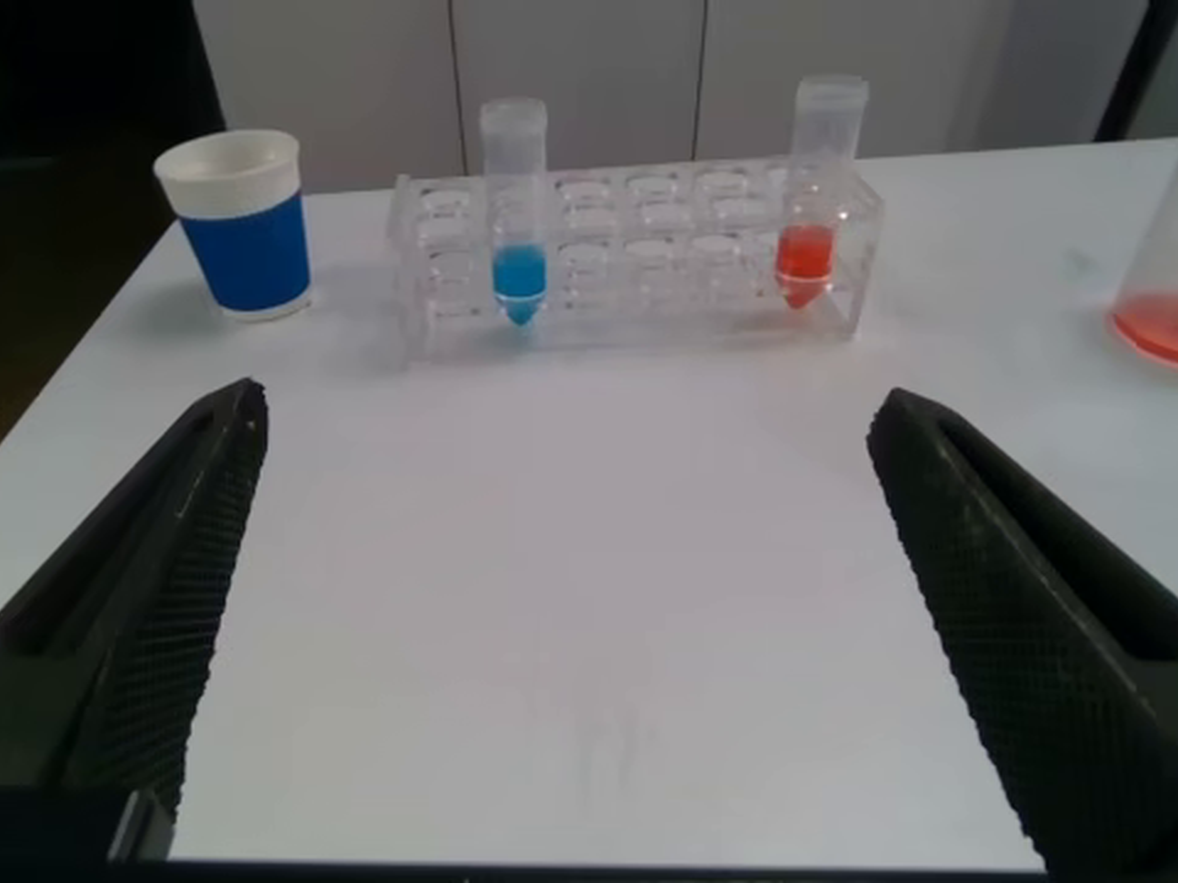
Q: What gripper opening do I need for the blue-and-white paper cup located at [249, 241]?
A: 0.063m
